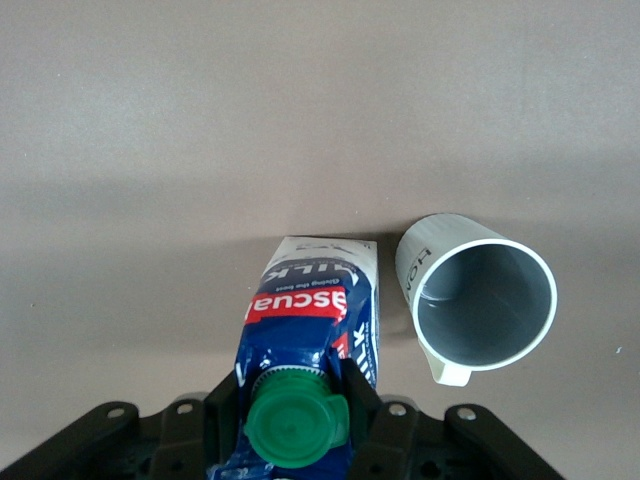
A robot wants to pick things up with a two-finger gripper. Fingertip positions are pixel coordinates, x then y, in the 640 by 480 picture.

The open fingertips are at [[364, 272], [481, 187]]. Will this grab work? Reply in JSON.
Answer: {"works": false, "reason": "slips"}

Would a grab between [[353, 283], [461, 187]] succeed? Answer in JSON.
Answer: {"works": false, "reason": "slips"}

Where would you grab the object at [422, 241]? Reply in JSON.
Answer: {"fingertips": [[413, 333], [527, 245]]}

